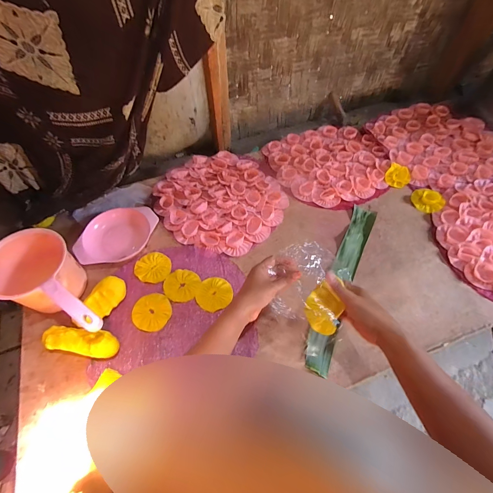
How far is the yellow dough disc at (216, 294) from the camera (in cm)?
60.1
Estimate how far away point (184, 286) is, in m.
0.605
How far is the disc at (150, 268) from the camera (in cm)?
62.1
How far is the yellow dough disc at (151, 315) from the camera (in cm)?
56.5
